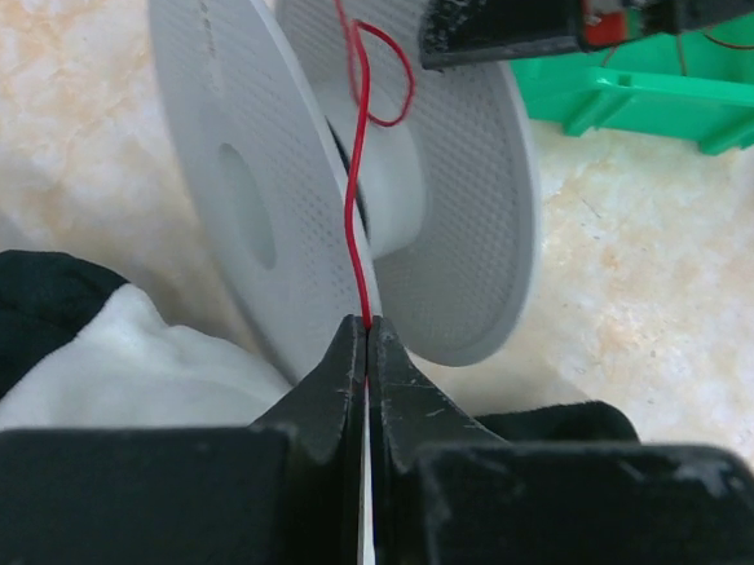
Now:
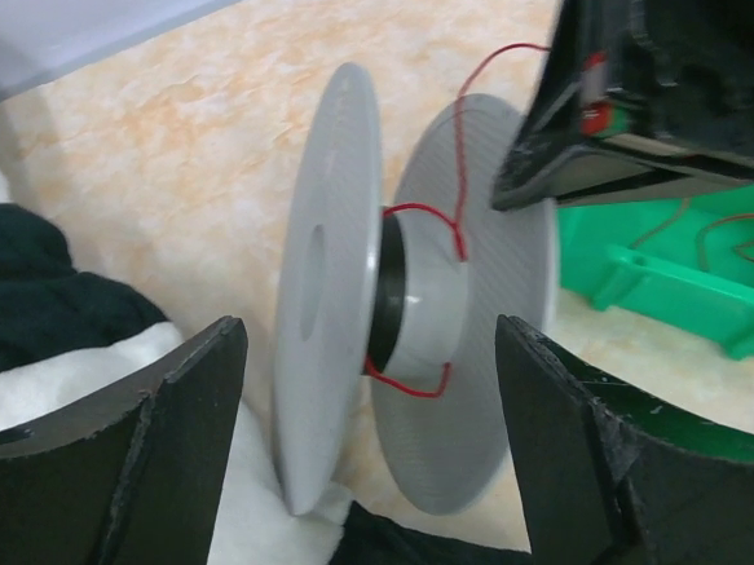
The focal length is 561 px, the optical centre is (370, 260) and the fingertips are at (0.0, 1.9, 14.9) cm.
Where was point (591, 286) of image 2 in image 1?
[566, 113]
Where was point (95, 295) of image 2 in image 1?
[28, 280]
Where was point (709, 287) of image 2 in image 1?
[696, 94]
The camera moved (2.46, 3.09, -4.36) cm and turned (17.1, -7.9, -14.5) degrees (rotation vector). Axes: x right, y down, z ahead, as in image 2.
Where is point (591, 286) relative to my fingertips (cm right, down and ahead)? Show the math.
In image 1: (566, 113)
Lens distortion: small
With the camera's turn undone = (566, 113) rotated by (-17.1, 7.9, 14.5) degrees = (664, 344)
Parallax in x = 664 - 591 = 73 px
Pixels from centre = 664 - 370 = 294 px
Depth = (focal length * move right - pixels from centre * move ahead) / parallax = (561 * 2.46 - 294 * (-4.36)) / 73 = (1380.06 - (-1281.84)) / 73 = 2661.9 / 73 = 36.5 cm
Right of the camera ~ 14.5 cm
Down from the camera ~ 1.7 cm
From the fingertips = (right, down, depth) - fingertips = (14.5, 1.7, 36.5) - (0.0, 1.9, 14.9) = (14.5, -0.2, 21.6) cm
If I closed now, would that point be between the fingertips? no
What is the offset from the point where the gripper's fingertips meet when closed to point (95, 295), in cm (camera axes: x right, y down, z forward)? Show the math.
In image 1: (28, 280)
Lens distortion: small
With the camera's turn undone = (28, 280) rotated by (-17.1, 7.9, 14.5) degrees = (102, 369)
Parallax in y = 369 - 295 = 74 px
Pixels from centre = 369 - 260 = 109 px
Depth = (focal length * move down - pixels from centre * move ahead) / parallax = (561 * 3.09 - 109 * (-4.36)) / 74 = (1733.49 - (-475.24)) / 74 = 2208.73 / 74 = 29.8 cm
Right of the camera = (x - centre x) * depth / focal length = (95 - 370) * 29.8 / 561 = -14.6 cm
Down from the camera = (y - centre y) * depth / focal length = (295 - 260) * 29.8 / 561 = 1.9 cm
From the fingertips = (right, down, depth) - fingertips = (-14.6, 1.9, 29.8) - (0.0, 1.9, 14.9) = (-14.6, 0.0, 14.9) cm
If I closed now, would that point be between the fingertips? no
